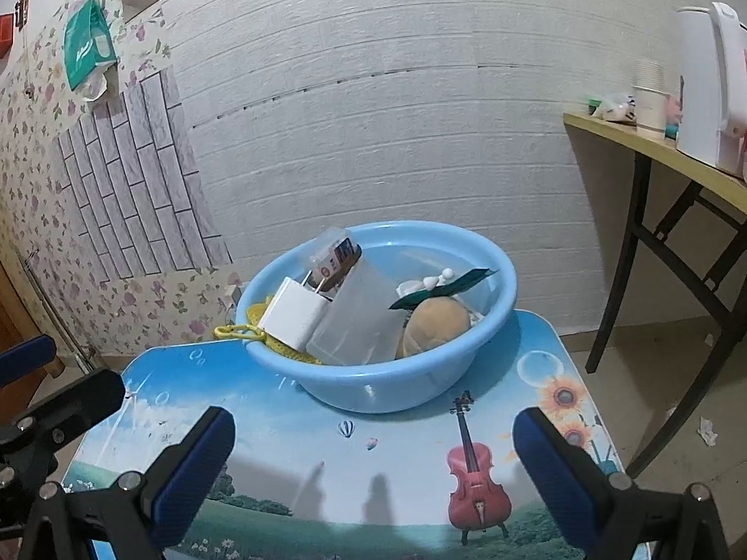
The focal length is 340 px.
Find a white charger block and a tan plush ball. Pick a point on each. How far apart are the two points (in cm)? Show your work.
White charger block: pixel (293, 318), depth ≈ 25.1 cm
Tan plush ball: pixel (435, 324), depth ≈ 23.3 cm
Gap across the image ≈ 10.4 cm
Depth gap = 25.1 - 23.3 = 1.8 cm
Total distance = √(gap across the image² + depth gap²) = √(10.4² + 1.8²) = 10.6 cm
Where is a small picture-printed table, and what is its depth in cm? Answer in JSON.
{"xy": [378, 479], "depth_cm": 24.4}
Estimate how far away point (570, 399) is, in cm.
26.7
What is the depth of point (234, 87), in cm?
61.4
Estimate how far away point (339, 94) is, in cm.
63.0
